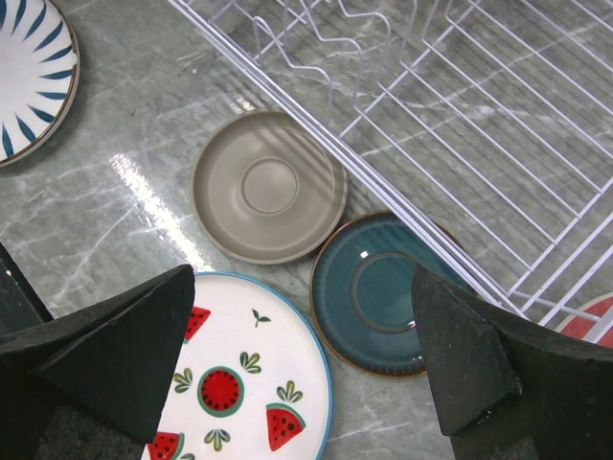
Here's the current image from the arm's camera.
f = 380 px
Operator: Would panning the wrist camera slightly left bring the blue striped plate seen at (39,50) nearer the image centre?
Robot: yes
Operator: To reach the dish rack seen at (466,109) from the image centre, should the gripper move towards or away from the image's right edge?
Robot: towards
